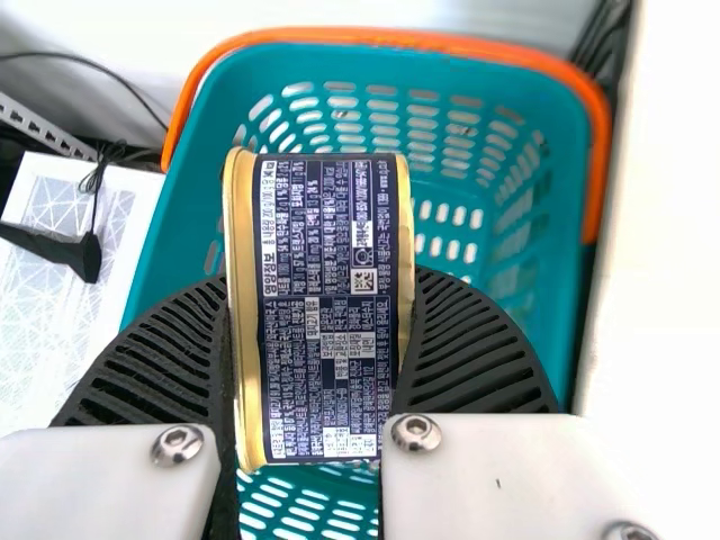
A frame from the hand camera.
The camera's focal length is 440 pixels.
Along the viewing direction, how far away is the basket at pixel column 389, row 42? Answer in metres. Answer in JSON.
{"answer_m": 0.318}

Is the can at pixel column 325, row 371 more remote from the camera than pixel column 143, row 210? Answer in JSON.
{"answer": false}

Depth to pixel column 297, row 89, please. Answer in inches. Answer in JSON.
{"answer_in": 14.5}

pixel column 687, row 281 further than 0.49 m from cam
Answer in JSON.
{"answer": false}

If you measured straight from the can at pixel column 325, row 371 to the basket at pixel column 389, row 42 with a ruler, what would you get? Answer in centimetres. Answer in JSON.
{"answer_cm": 28.0}

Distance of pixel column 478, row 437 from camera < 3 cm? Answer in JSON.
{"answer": false}

